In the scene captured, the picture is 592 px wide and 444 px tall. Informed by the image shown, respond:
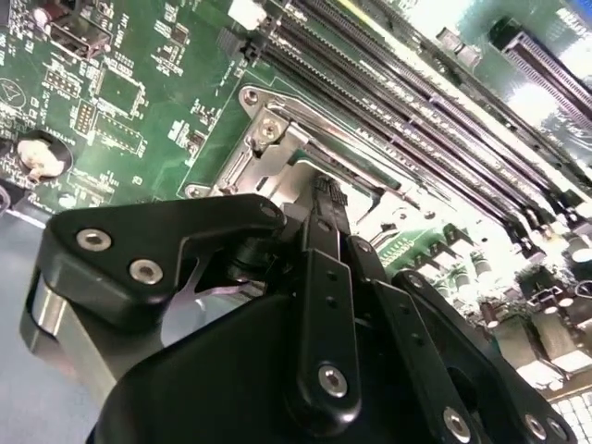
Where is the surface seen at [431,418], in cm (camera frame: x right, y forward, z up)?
(2.4, 6.4, -3.5)

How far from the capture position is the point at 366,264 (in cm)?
11.8

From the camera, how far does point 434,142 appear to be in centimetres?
14.2

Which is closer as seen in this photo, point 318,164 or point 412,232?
point 318,164

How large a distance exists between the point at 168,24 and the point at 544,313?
0.227 meters

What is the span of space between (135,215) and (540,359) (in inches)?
8.03

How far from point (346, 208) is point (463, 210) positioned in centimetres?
5.4

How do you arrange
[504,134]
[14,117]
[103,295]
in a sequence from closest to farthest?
[103,295] < [504,134] < [14,117]

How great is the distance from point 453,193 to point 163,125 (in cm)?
12.7

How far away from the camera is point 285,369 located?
6.9cm

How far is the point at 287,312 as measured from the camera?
3.37 inches

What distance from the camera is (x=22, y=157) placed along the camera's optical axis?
0.537 feet

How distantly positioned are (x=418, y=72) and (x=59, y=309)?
12.6 cm

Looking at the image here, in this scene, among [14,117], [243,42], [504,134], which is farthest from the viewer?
[14,117]

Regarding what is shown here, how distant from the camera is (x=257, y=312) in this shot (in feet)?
0.269

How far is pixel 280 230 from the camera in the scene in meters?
0.113

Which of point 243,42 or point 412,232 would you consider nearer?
point 243,42

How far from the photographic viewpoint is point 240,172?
156mm

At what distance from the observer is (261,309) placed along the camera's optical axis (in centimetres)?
8.3

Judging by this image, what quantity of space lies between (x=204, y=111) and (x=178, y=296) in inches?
3.25

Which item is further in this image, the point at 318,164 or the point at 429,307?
the point at 318,164

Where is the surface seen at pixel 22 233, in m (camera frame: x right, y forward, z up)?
(-0.136, 0.181, -0.007)

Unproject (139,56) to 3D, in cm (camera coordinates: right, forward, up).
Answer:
(-5.8, 13.6, 6.1)
